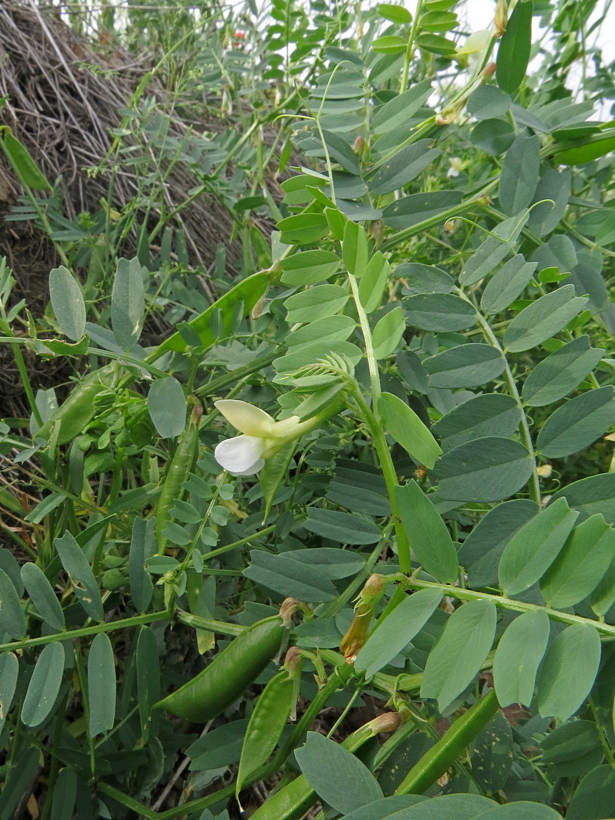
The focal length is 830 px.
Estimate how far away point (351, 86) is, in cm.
21.7
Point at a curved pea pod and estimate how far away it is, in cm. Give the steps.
Position in the image: (177, 475)
Edges: (159, 554), (200, 403)
Apparent span = sqrt((200 - 159)**2 + (554 - 403)**2) = 156 px
Actual span ~ 3.8 cm
Distance = focal length * actual span / apparent span = 830 * 3.8 / 156 = 20.2 cm
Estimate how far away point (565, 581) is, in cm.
13.7
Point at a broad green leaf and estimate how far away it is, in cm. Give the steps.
Position in the image: (147, 676)
Edges: (146, 740), (147, 627)
Apparent span = sqrt((147 - 146)**2 + (740 - 627)**2) = 113 px
Actual span ~ 2.5 cm
Distance = focal length * actual span / apparent span = 830 * 2.5 / 113 = 18.4 cm
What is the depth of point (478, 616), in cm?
13.9
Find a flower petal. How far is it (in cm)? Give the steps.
Position in the image: (245, 416)
Edges: (214, 402), (270, 430)
Apparent span = sqrt((270 - 214)**2 + (430 - 402)**2) = 63 px
Actual span ~ 1.2 cm
Distance = focal length * actual span / apparent span = 830 * 1.2 / 63 = 15.8 cm
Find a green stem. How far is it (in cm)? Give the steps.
Position in the image: (513, 395)
Edges: (457, 288), (539, 504)
Apparent span = sqrt((539 - 457)**2 + (504 - 288)**2) = 231 px
Actual span ~ 4.7 cm
Distance = focal length * actual span / apparent span = 830 * 4.7 / 231 = 16.9 cm
